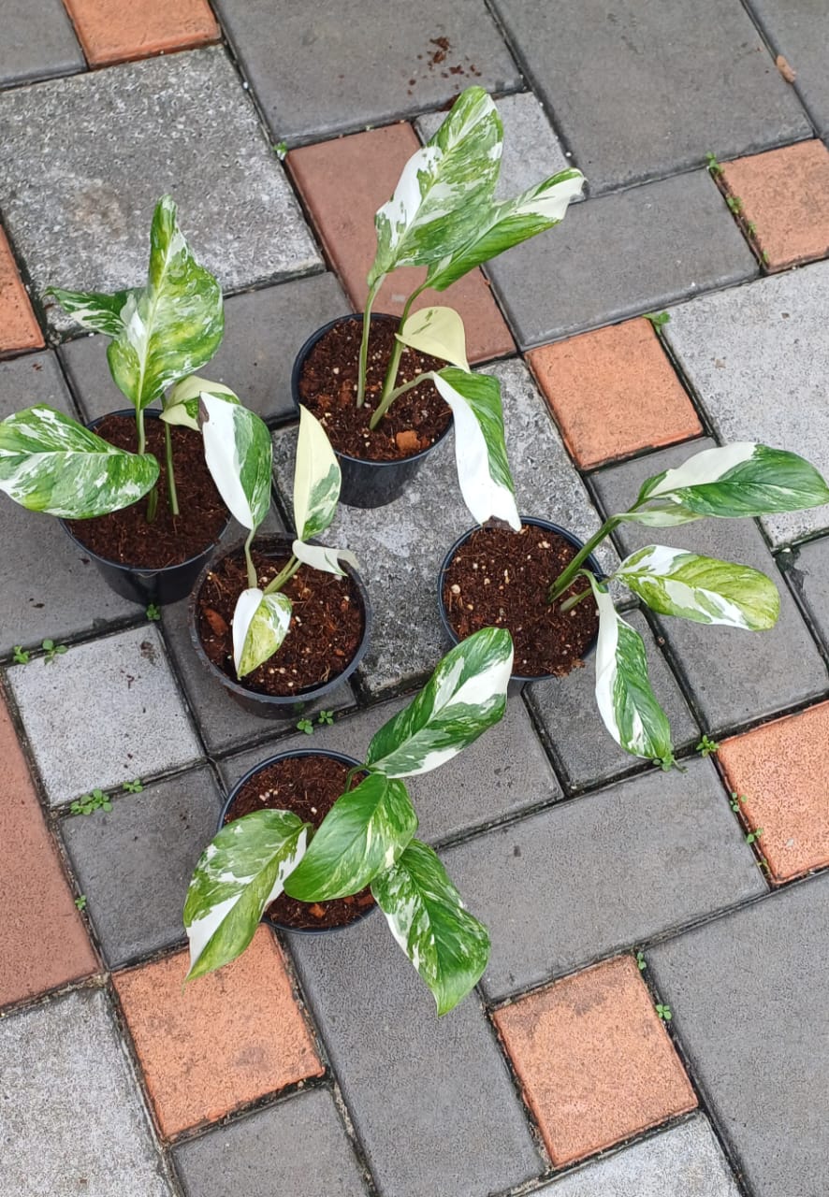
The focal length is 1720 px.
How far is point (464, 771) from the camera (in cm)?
105.2
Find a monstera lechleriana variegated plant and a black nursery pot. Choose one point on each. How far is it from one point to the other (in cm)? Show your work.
Monstera lechleriana variegated plant: at (364, 839), depth ≈ 82.7 cm
Black nursery pot: at (356, 468), depth ≈ 103.5 cm
Offset across the image ≈ 19.4 cm
Depth offset = 103.5 − 82.7 = 20.8 cm
Total distance = √(offset across the image² + depth offset²) = √(19.4² + 20.8²) = 28.4 cm
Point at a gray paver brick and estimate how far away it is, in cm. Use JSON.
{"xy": [603, 874], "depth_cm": 104.5}
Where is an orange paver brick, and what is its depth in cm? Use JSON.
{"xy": [353, 234], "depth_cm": 114.7}
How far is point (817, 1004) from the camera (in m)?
1.040
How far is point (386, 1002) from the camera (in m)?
1.004
